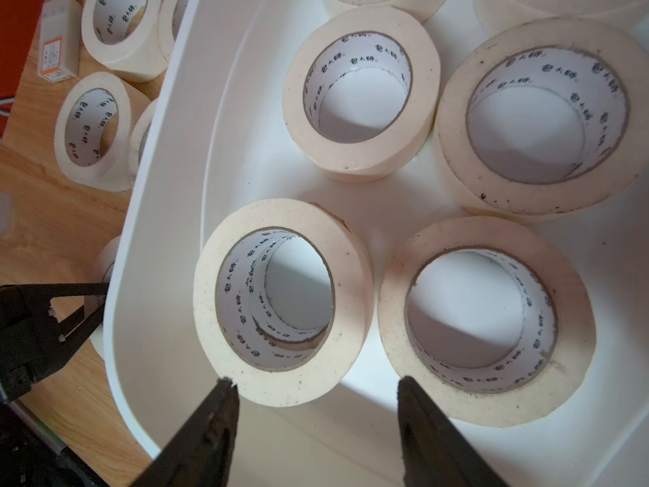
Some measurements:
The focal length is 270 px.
Taking depth into account, what's the distance between point (619, 151) and the storage box @ (170, 168)? Roughly is fine.
=> 282 mm.
Depth to point (604, 49), please. Roughly is fine.
=> 162 mm.
From this vantage point, how far off is the storage box @ (170, 168)? Roughly is fine.
=> 200 mm.
Give the depth of point (619, 151) relative to the camera. Roughly is fine.
=> 156 mm.
